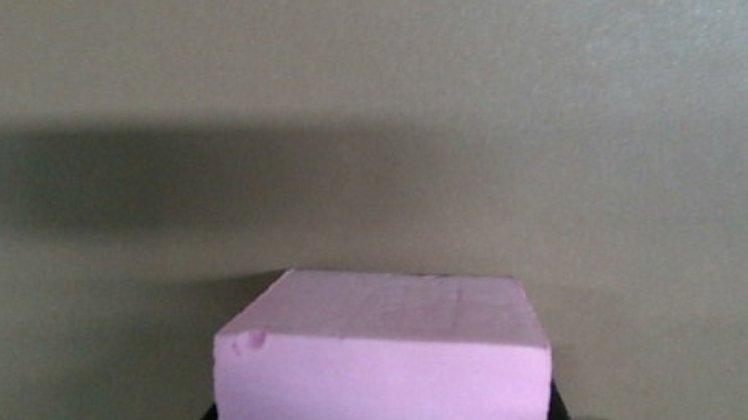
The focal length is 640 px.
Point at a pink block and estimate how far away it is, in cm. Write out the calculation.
Position in the image: (384, 397)
Edge pixels: (216, 403), (547, 403)
Size in pixels = 547 - 216 = 331 px
Actual size: about 6.0 cm
Distance from the camera = focal length * actual size / size in pixels = 640 * 6.0 / 331 = 11.6 cm
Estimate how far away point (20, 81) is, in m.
0.168
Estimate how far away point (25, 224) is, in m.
0.173
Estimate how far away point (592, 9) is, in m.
0.163
